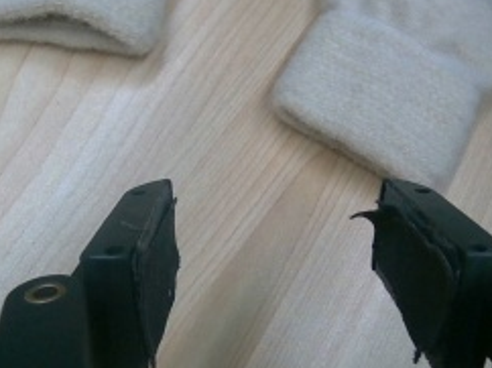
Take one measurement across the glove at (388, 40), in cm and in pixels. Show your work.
Physical size: about 7.6 cm
Endpoints: (323, 9), (490, 89)
Apparent size = sqrt((490 - 323)^2 + (89 - 9)^2) = 185 px
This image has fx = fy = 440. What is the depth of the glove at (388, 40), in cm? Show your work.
Distance = focal length * physical size / apparent size = 440 * 7.6 / 185 = 18.1 cm
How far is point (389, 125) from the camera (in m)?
0.164
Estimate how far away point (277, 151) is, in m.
0.173
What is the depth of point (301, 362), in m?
0.148
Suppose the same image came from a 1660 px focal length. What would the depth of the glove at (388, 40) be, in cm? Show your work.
Distance = focal length * physical size / apparent size = 1660 * 7.6 / 185 = 68.2 cm
